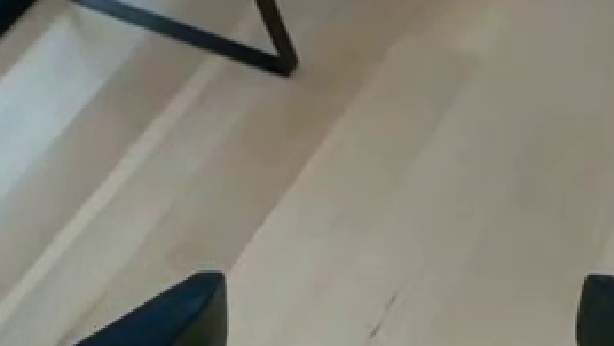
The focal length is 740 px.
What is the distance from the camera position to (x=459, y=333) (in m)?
0.29

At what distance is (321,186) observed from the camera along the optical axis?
353 mm

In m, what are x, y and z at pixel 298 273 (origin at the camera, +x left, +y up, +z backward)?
(0.003, -0.045, -0.329)

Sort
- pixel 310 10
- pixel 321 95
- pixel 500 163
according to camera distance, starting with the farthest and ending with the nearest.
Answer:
1. pixel 310 10
2. pixel 321 95
3. pixel 500 163

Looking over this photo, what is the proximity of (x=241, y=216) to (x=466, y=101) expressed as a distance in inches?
4.79

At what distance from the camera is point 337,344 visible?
306mm

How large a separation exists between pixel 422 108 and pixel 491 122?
1.36 inches

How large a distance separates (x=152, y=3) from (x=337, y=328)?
25.2 cm

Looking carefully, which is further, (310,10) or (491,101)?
(310,10)

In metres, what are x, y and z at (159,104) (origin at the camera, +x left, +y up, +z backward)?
(0.081, 0.038, -0.411)

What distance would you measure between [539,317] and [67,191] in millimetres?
245

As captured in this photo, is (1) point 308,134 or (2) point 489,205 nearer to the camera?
(2) point 489,205

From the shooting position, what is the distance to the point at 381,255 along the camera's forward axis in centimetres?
32.4

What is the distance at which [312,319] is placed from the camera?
1.034ft

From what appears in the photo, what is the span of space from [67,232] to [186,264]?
72mm

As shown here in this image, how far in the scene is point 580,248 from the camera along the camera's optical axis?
11.87 inches

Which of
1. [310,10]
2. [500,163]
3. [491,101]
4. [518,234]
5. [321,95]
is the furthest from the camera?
[310,10]

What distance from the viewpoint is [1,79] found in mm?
458

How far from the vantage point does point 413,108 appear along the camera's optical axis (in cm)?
36.5

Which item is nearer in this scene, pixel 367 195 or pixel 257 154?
pixel 367 195

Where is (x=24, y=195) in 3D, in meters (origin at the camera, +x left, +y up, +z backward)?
(0.150, -0.012, -0.399)

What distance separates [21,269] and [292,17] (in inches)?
7.77

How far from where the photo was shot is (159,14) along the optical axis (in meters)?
0.45
